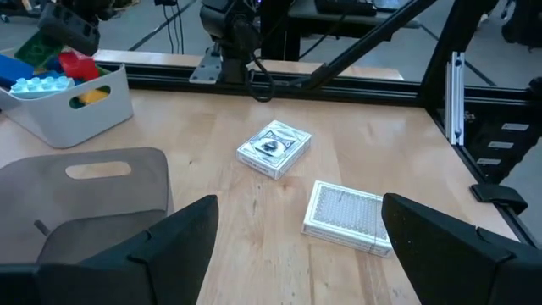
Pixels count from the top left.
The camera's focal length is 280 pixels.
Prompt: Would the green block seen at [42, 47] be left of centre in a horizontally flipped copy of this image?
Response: no

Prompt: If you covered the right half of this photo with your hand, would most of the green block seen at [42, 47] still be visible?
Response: yes

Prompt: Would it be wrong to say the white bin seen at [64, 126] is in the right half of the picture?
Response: yes

